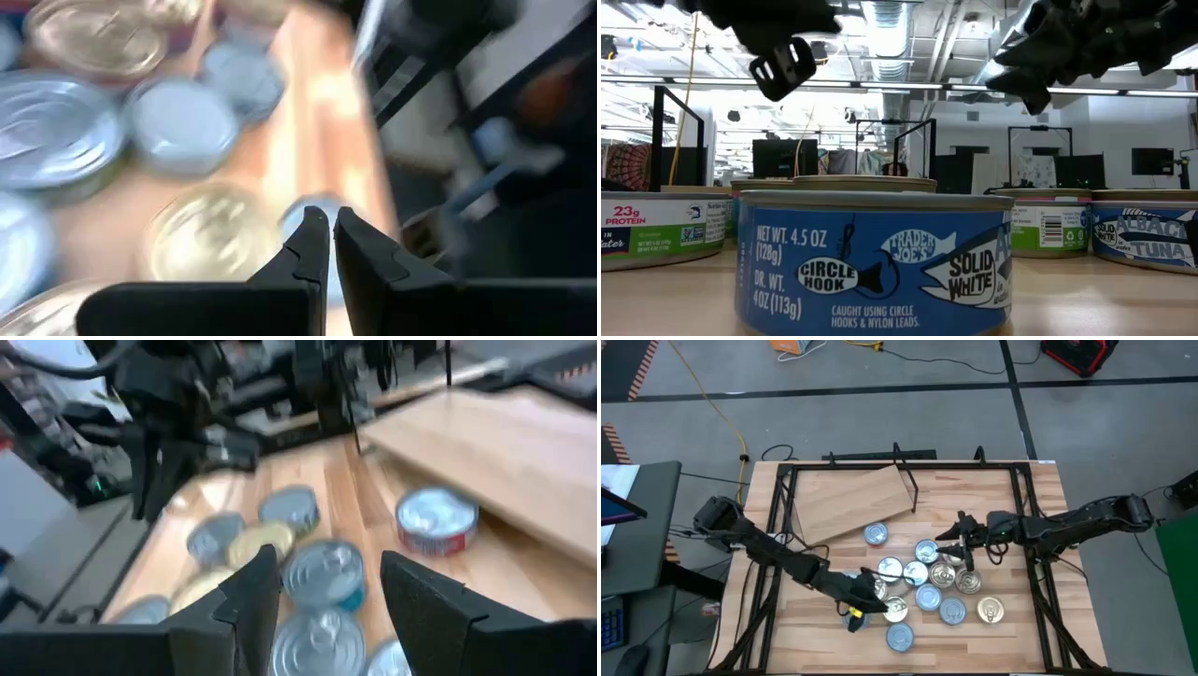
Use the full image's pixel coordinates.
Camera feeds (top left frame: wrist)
<question>What move do the gripper fingers need, in their own frame, to reach the gold lid at 210,237?</question>
<answer>66 mm to the left, 46 mm down and 63 mm forward</answer>
